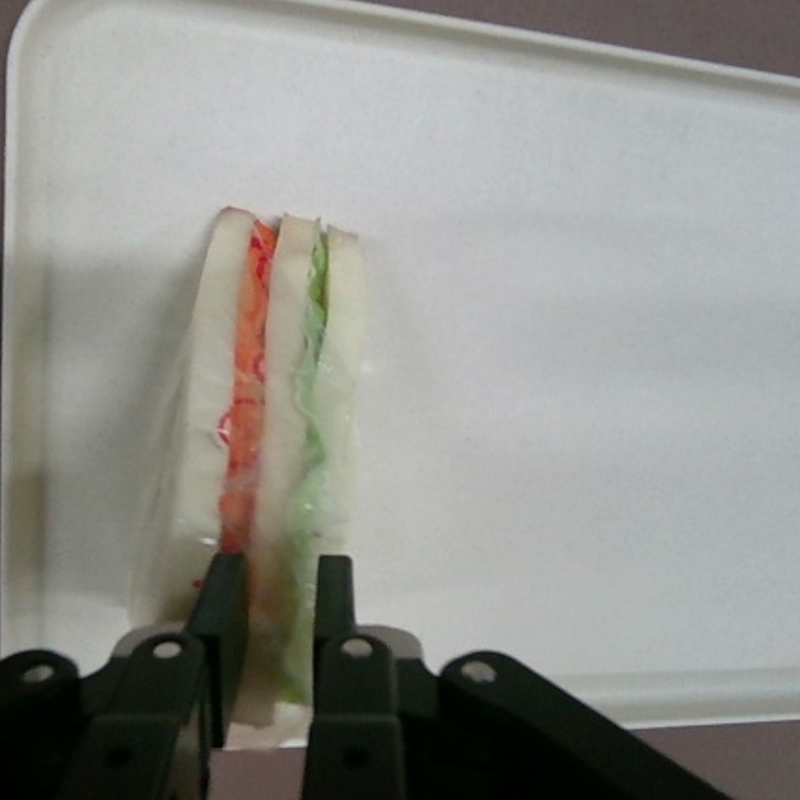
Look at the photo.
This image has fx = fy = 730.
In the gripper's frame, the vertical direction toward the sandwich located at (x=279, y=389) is up.
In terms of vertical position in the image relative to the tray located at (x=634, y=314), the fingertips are further down.
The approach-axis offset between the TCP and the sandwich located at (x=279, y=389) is 0.7 inches.
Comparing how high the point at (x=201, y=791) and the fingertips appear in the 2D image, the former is lower.
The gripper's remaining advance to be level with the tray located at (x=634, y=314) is 4.9 inches.
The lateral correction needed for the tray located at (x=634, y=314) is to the right.
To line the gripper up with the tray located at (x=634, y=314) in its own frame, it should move 5.0 inches to the right and 2.0 inches up.
